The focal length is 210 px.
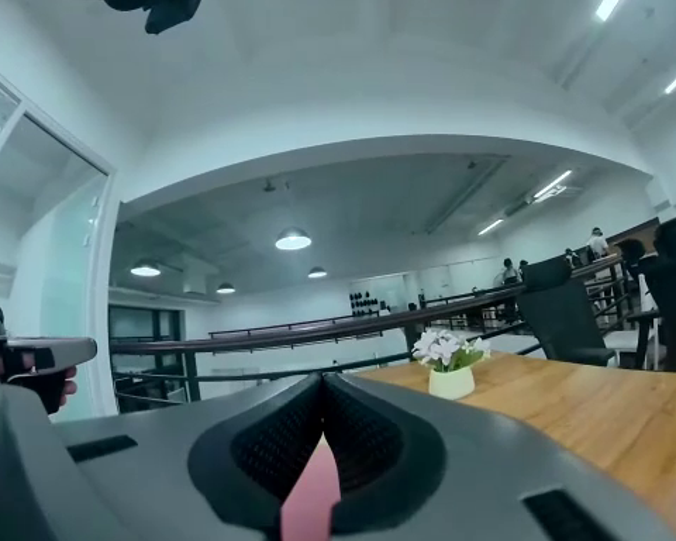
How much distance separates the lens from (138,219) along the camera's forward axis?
2.803m

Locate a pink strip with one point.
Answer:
[310, 509]

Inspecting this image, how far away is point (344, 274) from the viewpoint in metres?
5.030

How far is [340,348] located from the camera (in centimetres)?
499.2

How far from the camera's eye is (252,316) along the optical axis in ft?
16.081

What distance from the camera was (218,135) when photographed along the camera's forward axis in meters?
1.471

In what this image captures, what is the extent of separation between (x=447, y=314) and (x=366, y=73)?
7.236 ft

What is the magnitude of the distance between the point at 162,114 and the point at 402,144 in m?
2.525

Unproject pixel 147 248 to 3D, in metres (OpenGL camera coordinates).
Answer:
(-3.953, 0.445, -3.442)

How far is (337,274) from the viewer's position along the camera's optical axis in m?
5.020

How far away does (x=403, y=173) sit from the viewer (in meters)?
3.488

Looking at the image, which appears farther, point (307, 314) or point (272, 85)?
point (307, 314)

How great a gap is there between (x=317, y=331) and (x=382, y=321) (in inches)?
14.11

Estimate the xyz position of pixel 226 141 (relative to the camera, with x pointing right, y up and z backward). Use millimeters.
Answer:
(-918, 1074, -1457)

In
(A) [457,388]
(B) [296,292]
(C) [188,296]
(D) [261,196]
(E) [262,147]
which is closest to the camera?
(A) [457,388]

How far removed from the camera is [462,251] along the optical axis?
522.2cm

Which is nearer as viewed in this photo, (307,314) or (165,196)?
(165,196)

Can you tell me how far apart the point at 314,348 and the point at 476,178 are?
17.223 ft
